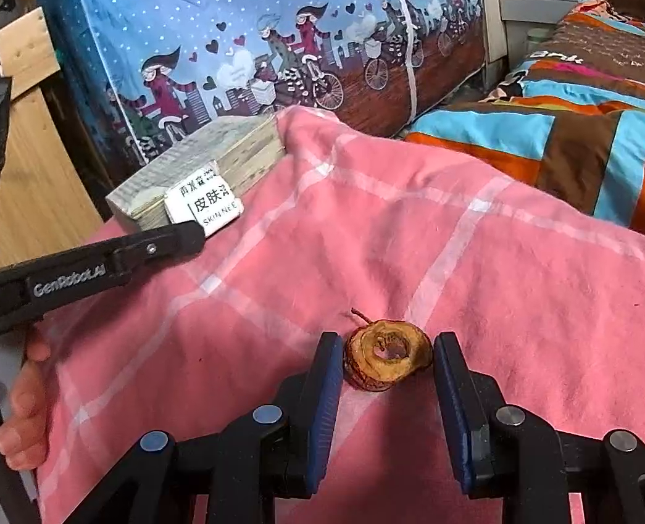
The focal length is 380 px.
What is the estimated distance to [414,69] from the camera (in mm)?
1014

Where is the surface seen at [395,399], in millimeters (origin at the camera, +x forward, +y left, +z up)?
(115, -22, -44)

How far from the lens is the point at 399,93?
3.291ft

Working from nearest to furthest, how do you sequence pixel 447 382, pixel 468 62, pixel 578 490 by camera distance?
pixel 578 490
pixel 447 382
pixel 468 62

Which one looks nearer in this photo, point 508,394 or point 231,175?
point 508,394

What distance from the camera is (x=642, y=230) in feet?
0.930

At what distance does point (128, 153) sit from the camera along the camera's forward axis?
0.650 meters

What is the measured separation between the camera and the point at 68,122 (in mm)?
736

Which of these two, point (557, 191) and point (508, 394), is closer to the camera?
point (508, 394)

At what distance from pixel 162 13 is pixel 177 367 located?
0.651 m

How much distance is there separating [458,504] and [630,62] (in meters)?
1.079

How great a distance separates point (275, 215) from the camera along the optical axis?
0.211 meters

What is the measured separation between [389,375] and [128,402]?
0.393 ft

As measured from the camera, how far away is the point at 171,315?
0.180 meters

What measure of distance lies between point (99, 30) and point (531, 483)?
747 millimetres

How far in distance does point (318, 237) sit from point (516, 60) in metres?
1.960

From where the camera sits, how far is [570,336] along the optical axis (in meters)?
0.108

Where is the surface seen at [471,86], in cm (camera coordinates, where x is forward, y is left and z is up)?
(138.2, -60.7, 74.1)

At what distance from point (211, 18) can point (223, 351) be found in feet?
2.232

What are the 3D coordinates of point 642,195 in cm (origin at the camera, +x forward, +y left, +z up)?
(27.4, -31.5, 6.5)

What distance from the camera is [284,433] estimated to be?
8.0cm

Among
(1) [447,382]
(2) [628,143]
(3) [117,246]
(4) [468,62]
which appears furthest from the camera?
(4) [468,62]

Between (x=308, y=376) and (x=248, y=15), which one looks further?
(x=248, y=15)
